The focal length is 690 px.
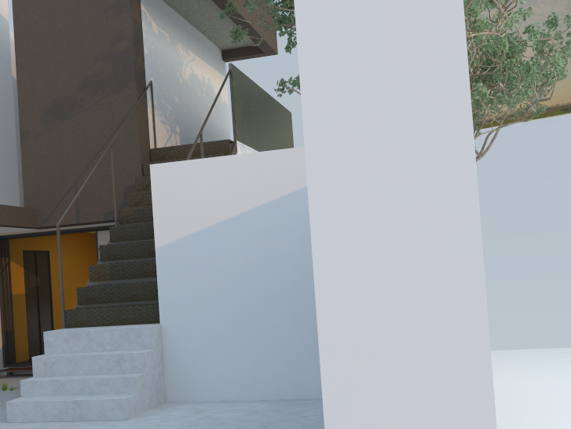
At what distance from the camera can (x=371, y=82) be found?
2.03m

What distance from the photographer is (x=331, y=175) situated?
6.70ft

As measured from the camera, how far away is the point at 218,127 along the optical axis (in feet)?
39.5

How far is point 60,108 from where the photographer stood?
9.36 metres

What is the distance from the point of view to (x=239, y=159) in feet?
21.0

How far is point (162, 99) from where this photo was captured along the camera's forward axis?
32.4 ft

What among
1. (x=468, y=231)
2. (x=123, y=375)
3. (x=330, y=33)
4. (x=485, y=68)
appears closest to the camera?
(x=468, y=231)

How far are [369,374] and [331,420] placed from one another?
0.18 metres

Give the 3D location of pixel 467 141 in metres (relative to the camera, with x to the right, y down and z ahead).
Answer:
(0.51, -0.20, 1.95)

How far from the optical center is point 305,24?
209 cm

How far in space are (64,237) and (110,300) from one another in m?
5.33

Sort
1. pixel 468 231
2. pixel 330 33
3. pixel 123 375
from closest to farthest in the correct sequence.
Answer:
1. pixel 468 231
2. pixel 330 33
3. pixel 123 375

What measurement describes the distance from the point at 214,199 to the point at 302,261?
3.33 ft

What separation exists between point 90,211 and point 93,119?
121 centimetres

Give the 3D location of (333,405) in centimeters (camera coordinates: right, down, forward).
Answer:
(14, 56, 199)

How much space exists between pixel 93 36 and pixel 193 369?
5054 millimetres

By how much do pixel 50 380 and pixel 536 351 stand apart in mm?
10269

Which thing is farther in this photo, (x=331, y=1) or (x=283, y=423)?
(x=283, y=423)

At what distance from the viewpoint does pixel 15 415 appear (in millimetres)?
5974

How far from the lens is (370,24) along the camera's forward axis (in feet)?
6.69

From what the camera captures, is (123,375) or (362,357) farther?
(123,375)

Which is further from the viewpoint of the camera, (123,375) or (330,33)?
(123,375)

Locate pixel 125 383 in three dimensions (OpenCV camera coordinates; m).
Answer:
(-1.39, 1.46, 5.95)
